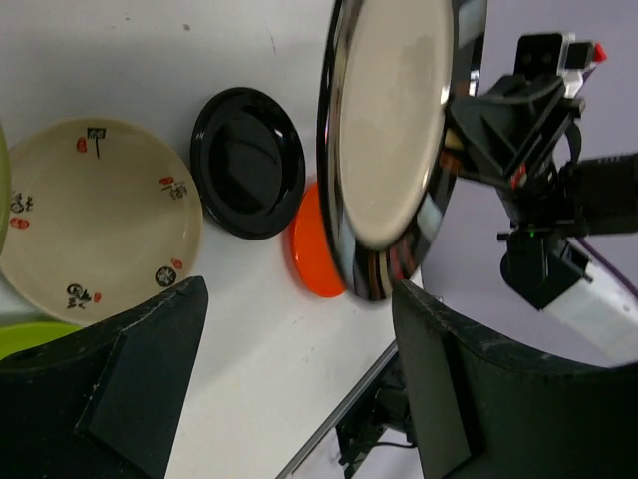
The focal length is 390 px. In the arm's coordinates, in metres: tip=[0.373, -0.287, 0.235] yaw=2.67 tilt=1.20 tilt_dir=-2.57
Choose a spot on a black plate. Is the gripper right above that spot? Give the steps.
Black plate: at (246, 152)
Spot straight below the gripper: (72, 274)
Gap right in the image: about 0.154 m
Gap up in the image: about 0.121 m
Image right, in the arm's axes = (cos(yaw), sin(yaw)) = (cos(2.67), sin(2.67)) = (-0.891, 0.454)
Image up, in the arm's axes = (-sin(yaw), cos(yaw)) = (-0.454, -0.891)
Move = gap right * image right + gap up * image up = 0.154 * (-0.891, 0.454) + 0.121 * (-0.454, -0.891) = (-0.192, -0.038) m
New position = tip + move = (0.373, -0.287) + (-0.192, -0.038) = (0.181, -0.325) m
Distance to move = sqrt((-0.192)^2 + (-0.038)^2) = 0.196 m
Lined up (within 0.02 m)? 0.196 >= 0.02, so no
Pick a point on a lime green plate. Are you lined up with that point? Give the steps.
Lime green plate: at (23, 336)
Spot straight below the gripper: (72, 274)
Gap right in the image: about -0.031 m
Gap up in the image: about -0.039 m
Image right, in the arm's axes = (cos(yaw), sin(yaw)) = (cos(2.67), sin(2.67)) = (-0.891, 0.454)
Image up, in the arm's axes = (-sin(yaw), cos(yaw)) = (-0.454, -0.891)
Move = gap right * image right + gap up * image up = -0.031 * (-0.891, 0.454) + (-0.039) * (-0.454, -0.891) = (0.045, 0.021) m
New position = tip + move = (0.373, -0.287) + (0.045, 0.021) = (0.418, -0.266) m
Distance to move = sqrt(0.045^2 + 0.021^2) = 0.050 m
Lined up (within 0.02 m)? 0.050 >= 0.02, so no
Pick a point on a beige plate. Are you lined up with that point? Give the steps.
Beige plate: at (105, 224)
Spot straight below the gripper: (72, 274)
Gap right in the image: about 0.021 m
Gap up in the image: about 0.038 m
Image right, in the arm's axes = (cos(yaw), sin(yaw)) = (cos(2.67), sin(2.67)) = (-0.891, 0.454)
Image up, in the arm's axes = (-sin(yaw), cos(yaw)) = (-0.454, -0.891)
Move = gap right * image right + gap up * image up = 0.021 * (-0.891, 0.454) + 0.038 * (-0.454, -0.891) = (-0.036, -0.024) m
New position = tip + move = (0.373, -0.287) + (-0.036, -0.024) = (0.337, -0.311) m
Distance to move = sqrt((-0.036)^2 + (-0.024)^2) = 0.043 m
Lined up (within 0.02 m)? 0.043 >= 0.02, so no
